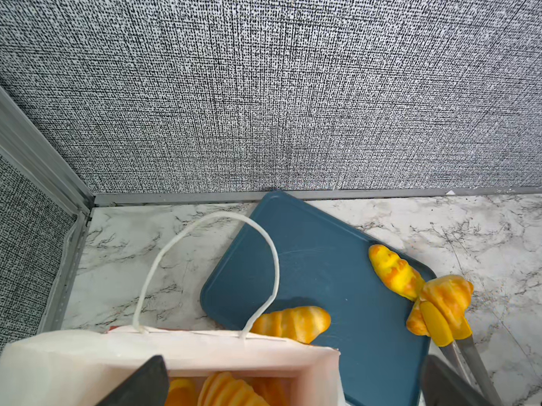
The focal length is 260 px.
By how much, and which way, is the dark blue tray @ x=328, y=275 off to the side of the gripper? I need it in centimeters. Just the number. Count right as positive.
=> +7.6
Going 14 centimeters along the direction the fingers point: short of the dark blue tray still? Answer yes or no.
=> Yes
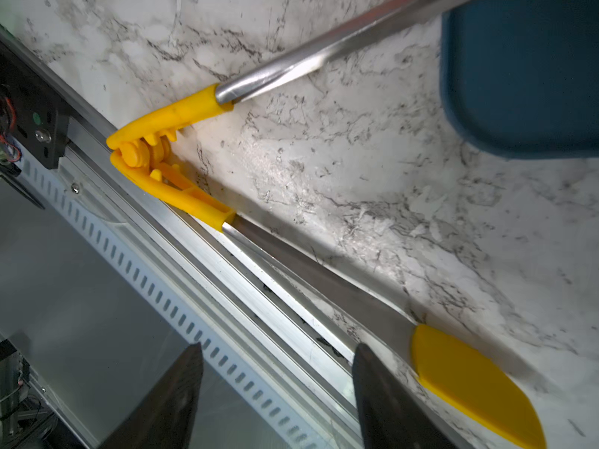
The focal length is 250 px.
By how much, and which way, is the dark blue tray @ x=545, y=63 off to the side of the gripper? I need it in centimeters. Just the number. Use signs: + is right.
=> +11.2
Going 10 centimeters along the direction the fingers point: short of the dark blue tray still? Answer yes or no.
=> No
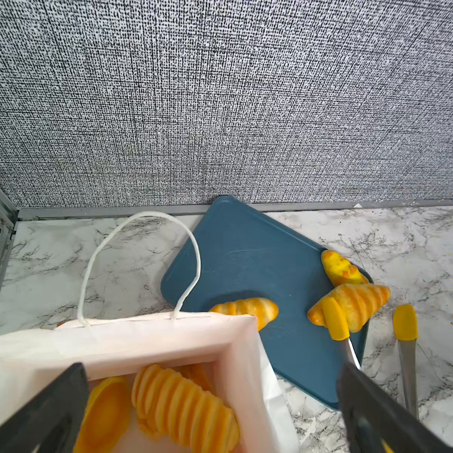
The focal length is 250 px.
By how much, and which way, is the dark blue tray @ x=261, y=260 off to the side of the gripper? I need it in centimeters. Just the number. Positive means right.
=> +11.4
Going 50 centimeters along the direction the fingers point: short of the striped croissant @ x=261, y=307 still? Answer yes or no.
=> No
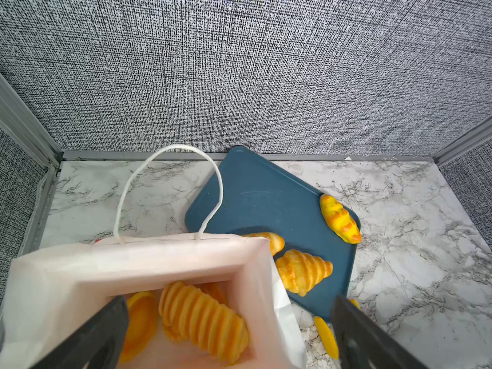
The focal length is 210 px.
By how much, and which way, is the striped croissant @ x=303, y=269 off to the side of the gripper? I need it in centimeters. Just the number. Positive means right.
=> +15.1
Going 30 centimeters along the direction the fingers point: short of the striped croissant @ x=303, y=269 still? Answer yes or no.
=> No
